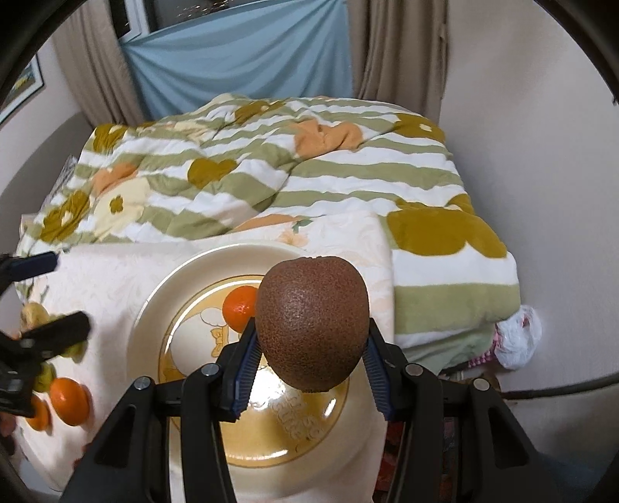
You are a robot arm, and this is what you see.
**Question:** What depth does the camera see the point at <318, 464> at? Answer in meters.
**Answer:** 0.109

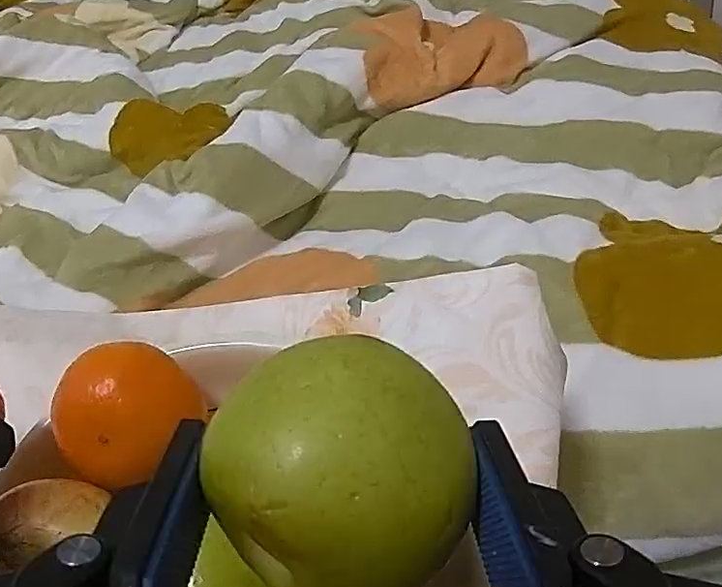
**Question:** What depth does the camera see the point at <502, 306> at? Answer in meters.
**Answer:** 0.255

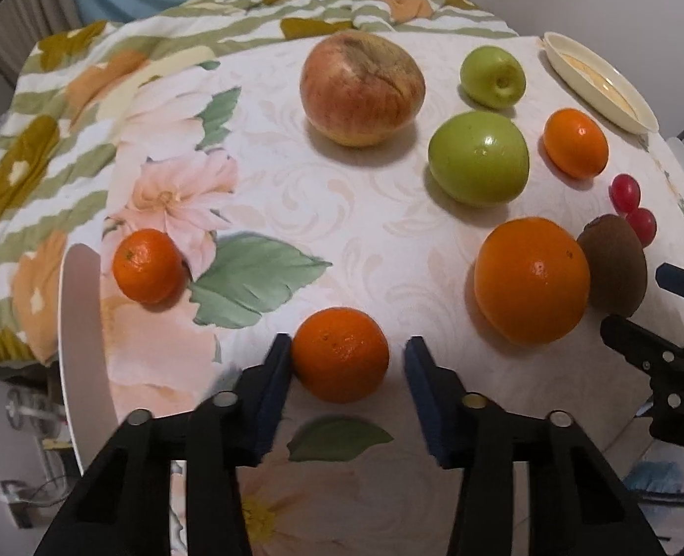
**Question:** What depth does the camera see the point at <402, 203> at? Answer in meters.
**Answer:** 0.160

